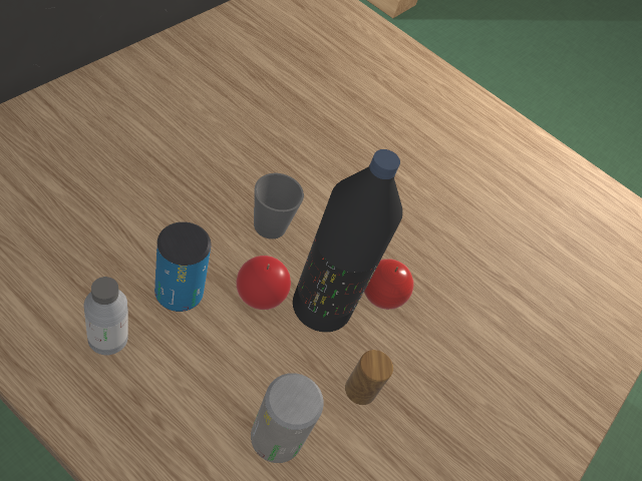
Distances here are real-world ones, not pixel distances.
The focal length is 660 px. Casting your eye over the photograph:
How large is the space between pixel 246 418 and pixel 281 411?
13.0 cm

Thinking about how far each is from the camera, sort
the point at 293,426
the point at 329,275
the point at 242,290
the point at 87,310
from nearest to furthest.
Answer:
the point at 293,426
the point at 87,310
the point at 329,275
the point at 242,290

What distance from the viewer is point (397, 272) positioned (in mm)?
939

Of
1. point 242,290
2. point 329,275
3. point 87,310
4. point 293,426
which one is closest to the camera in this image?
point 293,426

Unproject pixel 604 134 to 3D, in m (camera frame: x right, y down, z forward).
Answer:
(1.022, -0.382, 2.399)

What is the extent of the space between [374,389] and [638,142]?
6.529 feet

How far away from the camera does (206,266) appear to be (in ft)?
2.775

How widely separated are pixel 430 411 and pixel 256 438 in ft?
0.822

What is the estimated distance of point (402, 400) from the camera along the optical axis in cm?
89.9

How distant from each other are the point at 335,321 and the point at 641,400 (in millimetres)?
1217

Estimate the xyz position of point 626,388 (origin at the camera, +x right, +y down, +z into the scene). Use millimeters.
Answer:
(457, 221, 994)

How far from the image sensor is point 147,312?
0.891m

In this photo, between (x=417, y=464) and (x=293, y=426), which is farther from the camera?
(x=417, y=464)

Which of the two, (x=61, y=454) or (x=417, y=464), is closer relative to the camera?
(x=61, y=454)

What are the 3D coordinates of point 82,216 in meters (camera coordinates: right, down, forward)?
(-0.343, -0.034, 0.956)

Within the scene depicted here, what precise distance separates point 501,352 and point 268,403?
412 mm

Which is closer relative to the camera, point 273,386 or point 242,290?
point 273,386

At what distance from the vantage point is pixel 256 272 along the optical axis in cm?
88.7

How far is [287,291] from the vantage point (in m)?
0.905

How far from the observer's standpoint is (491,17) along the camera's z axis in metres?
2.692

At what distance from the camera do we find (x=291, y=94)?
1.211m

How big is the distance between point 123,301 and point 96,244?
0.593ft

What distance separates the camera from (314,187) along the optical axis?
1090 mm
